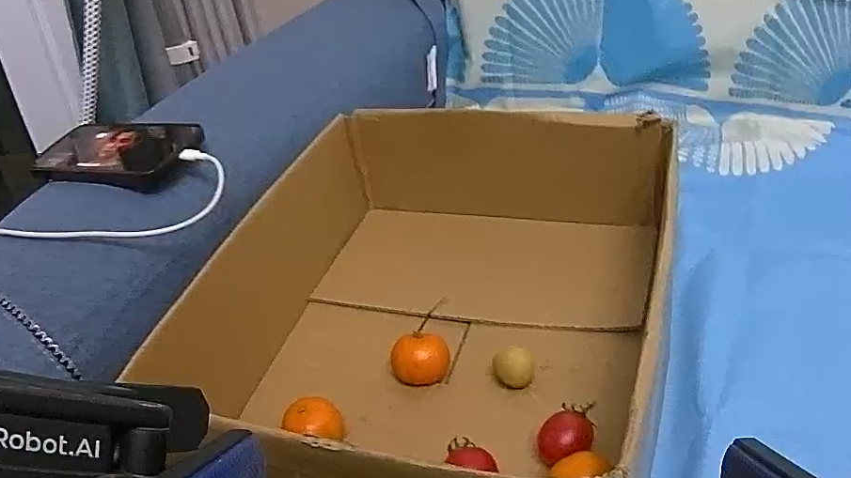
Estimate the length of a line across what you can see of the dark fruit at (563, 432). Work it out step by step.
Real size ≈ 3.4 cm
Endpoints: (536, 444), (591, 421)
Apparent size = √((591 − 536)² + (444 − 421)²) = 60 px
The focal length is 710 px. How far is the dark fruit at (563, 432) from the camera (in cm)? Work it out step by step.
Depth = focal length × real size / apparent size = 710 × 3.4 / 60 = 40.2 cm
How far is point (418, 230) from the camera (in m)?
0.616
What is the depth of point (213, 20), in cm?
108.1
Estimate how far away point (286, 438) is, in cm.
31.2
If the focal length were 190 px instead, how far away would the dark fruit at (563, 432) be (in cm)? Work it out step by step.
Depth = focal length × real size / apparent size = 190 × 3.4 / 60 = 10.8 cm
